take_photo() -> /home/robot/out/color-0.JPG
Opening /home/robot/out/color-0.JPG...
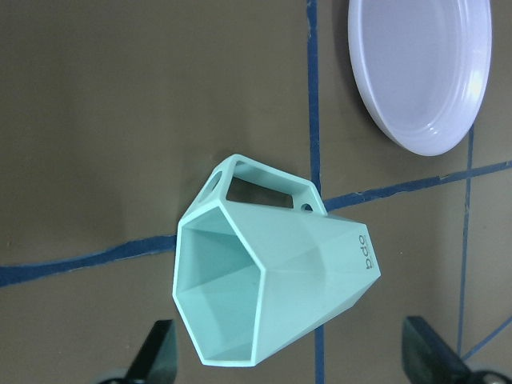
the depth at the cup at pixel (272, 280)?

0.165 m

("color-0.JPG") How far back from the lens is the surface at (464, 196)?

0.419 m

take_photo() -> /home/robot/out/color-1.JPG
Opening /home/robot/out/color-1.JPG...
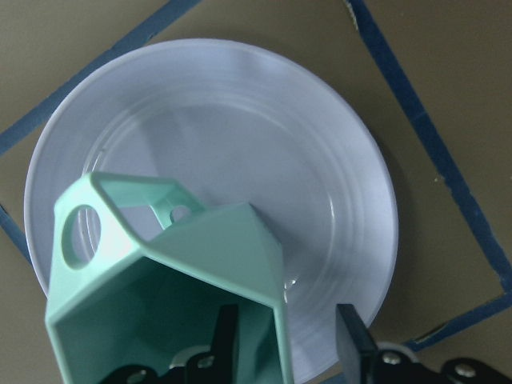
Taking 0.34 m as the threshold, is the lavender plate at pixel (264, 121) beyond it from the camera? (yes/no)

no

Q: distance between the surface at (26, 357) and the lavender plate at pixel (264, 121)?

0.231 m

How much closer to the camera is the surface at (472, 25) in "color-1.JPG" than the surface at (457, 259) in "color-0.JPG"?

0.241 m

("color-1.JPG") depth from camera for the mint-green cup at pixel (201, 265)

0.113 m

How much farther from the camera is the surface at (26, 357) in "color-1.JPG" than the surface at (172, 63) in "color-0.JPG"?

0.052 m

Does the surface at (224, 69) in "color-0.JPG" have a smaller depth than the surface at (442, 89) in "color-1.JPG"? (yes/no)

no

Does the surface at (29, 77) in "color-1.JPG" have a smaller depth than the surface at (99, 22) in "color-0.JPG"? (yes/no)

no

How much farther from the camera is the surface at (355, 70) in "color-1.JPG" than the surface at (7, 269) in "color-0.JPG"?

0.027 m

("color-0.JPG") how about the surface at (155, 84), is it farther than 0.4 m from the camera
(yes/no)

no

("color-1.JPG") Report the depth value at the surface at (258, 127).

0.202 m

